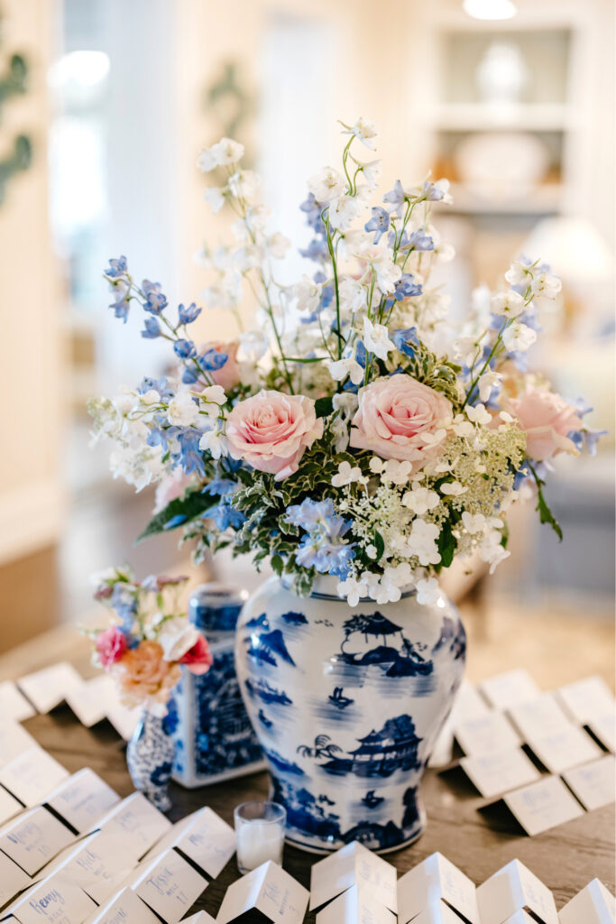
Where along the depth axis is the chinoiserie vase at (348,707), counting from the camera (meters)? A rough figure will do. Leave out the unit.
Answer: 1.4
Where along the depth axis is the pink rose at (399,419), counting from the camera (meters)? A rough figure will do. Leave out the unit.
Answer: 1.4
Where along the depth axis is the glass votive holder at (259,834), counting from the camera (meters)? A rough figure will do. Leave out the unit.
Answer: 1.4
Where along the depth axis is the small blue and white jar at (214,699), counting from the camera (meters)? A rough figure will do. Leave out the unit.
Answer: 1.6
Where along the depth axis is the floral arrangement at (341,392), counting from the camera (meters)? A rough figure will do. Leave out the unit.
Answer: 1.5
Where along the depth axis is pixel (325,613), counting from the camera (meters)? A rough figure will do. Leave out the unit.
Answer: 1.5
